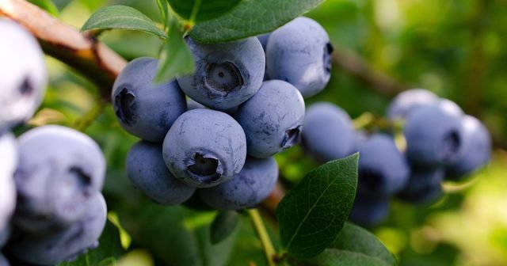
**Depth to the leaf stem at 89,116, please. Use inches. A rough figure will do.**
8 in or so.

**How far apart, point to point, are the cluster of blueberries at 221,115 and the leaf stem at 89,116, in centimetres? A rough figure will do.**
Around 4 cm.

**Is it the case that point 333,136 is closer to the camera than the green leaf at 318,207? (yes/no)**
no

